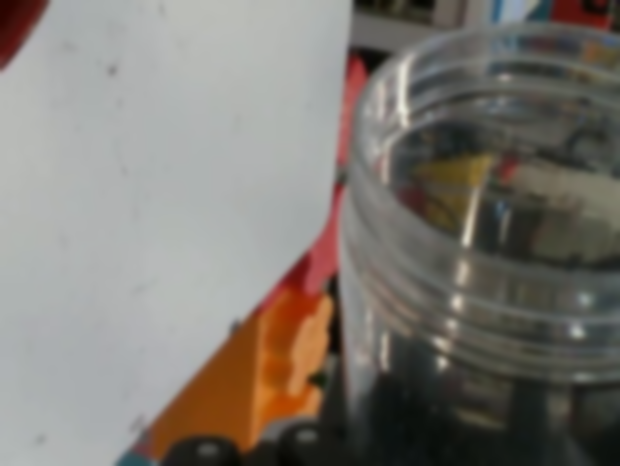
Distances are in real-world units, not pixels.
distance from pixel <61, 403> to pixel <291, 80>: 0.280 metres
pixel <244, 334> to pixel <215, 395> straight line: 0.093 metres
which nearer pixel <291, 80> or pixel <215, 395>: Pixel <291, 80>
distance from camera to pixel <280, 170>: 0.602 metres
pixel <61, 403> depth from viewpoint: 0.405 metres
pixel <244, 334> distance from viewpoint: 0.890 metres
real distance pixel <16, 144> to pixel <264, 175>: 0.260 metres
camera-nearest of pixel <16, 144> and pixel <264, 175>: Pixel <16, 144>
